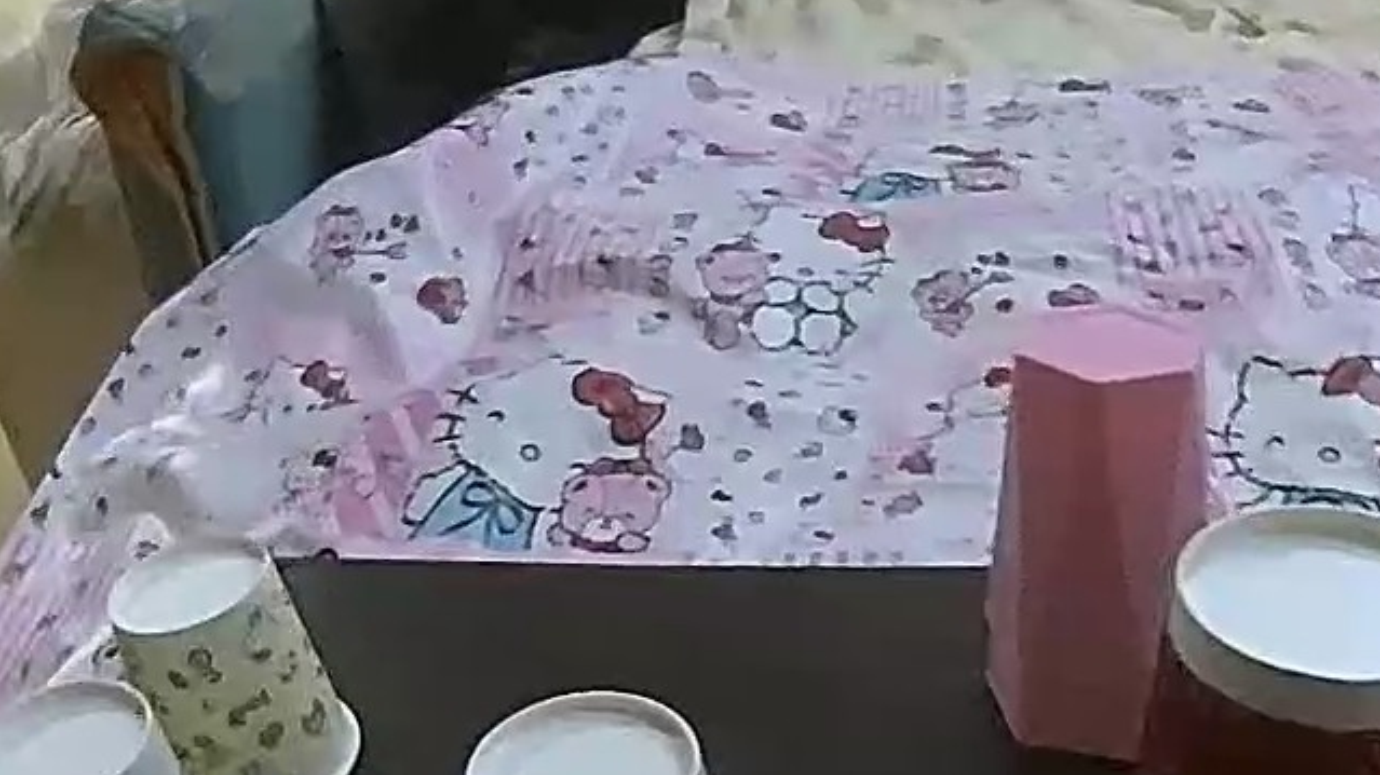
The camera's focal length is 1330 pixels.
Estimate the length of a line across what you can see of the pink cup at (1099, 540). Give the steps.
Actual span ≈ 12.8 cm
Edges: (1076, 751), (1126, 311)
Span in pixels = sqrt((1126 - 1076)^2 + (751 - 311)^2) = 443 px
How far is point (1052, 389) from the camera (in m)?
0.34
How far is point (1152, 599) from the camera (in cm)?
35.8
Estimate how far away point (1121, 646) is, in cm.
36.4
